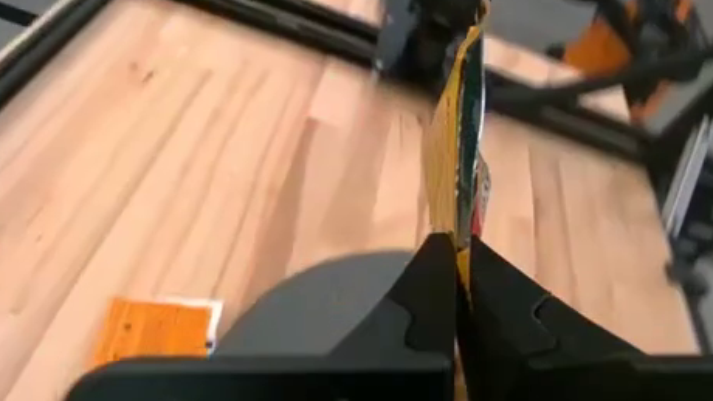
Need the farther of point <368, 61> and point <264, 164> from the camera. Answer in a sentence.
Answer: In terms of distance to the camera, between point <368, 61> and point <264, 164> the larger belongs to point <368, 61>.
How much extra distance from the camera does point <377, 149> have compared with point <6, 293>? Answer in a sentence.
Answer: Point <377, 149> is farther from the camera than point <6, 293> by 181 millimeters.
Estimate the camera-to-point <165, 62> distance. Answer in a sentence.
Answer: Point <165, 62> appears at a camera distance of 546 millimeters.
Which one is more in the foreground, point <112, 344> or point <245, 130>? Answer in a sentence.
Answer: In the comparison between point <112, 344> and point <245, 130>, the closer to the camera is point <112, 344>.
